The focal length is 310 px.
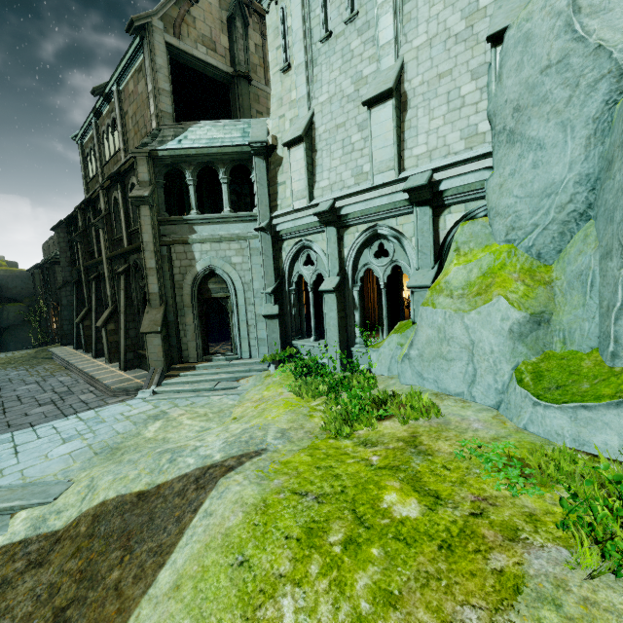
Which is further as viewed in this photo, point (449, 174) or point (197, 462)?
point (449, 174)

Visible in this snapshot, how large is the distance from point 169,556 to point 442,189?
9083 millimetres

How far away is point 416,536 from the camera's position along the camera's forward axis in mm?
3334

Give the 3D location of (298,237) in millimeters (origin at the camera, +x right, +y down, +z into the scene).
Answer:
(-504, -2856, 11945)

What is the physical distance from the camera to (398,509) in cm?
370

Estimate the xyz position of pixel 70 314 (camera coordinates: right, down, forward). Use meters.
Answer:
(-17.69, 0.25, 22.88)

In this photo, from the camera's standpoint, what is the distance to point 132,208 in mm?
13852

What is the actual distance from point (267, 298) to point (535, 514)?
10.6 meters

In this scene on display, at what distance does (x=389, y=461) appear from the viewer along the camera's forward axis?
15.1 feet

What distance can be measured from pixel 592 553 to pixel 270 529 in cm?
321

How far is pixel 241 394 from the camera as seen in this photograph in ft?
35.9

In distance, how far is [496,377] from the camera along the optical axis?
5867mm

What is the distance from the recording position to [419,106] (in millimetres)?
8477

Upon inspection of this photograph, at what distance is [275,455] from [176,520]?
174cm

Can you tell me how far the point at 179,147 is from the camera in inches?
484

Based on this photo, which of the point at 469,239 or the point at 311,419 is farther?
the point at 469,239

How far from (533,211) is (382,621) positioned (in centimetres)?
685

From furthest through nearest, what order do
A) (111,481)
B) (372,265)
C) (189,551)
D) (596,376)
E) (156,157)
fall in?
1. (156,157)
2. (372,265)
3. (111,481)
4. (596,376)
5. (189,551)

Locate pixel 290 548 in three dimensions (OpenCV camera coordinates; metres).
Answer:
(-0.24, 2.68, 3.53)

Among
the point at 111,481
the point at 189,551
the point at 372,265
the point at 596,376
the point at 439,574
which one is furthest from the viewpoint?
the point at 372,265

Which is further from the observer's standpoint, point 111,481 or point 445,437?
point 111,481

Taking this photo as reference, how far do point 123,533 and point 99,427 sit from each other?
5.51m

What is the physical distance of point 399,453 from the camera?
4.78m
